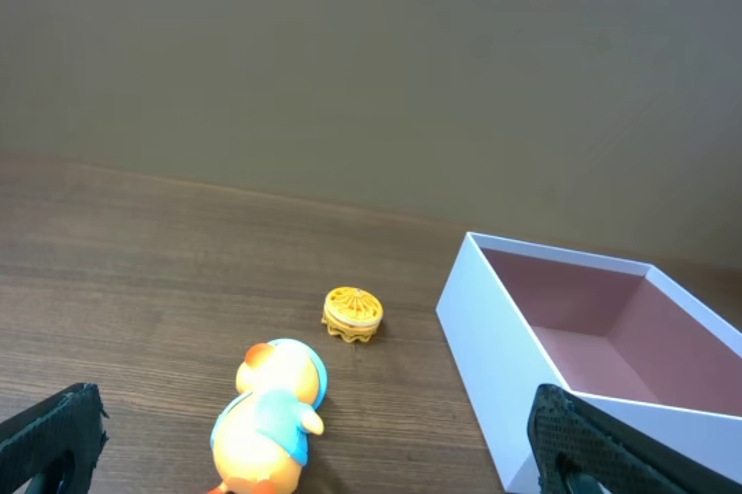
**Along the tool's pointing axis, how far past the tip is the yellow spoked wheel toy near <352, 308> in cm? Round it. Tell me briefly.**
25 cm along the approach axis.

**Left or right: where is the yellow spoked wheel toy near <352, 308> relative to the jaws? Tell me briefly.**
Going by the photo, right.

